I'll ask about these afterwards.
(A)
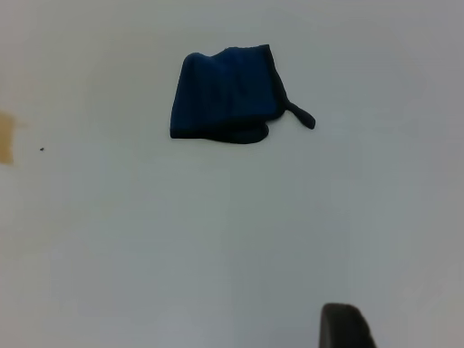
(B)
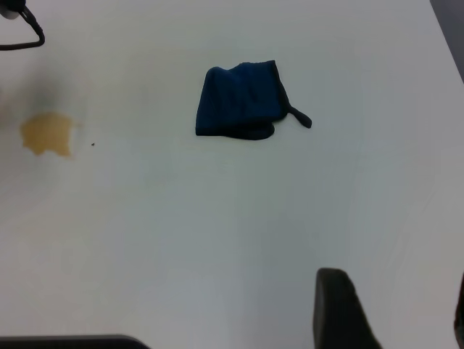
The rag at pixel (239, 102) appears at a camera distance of 24 in.
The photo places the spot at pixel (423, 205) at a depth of 21 in.
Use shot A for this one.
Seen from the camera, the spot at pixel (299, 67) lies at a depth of 26 in.
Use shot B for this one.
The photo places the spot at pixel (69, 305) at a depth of 19 in.
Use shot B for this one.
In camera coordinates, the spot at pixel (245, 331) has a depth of 18 in.
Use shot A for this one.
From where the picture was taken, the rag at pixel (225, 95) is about 24 in away.
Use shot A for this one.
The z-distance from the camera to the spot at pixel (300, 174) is 22 in.
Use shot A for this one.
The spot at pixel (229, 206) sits 21 in from the camera.
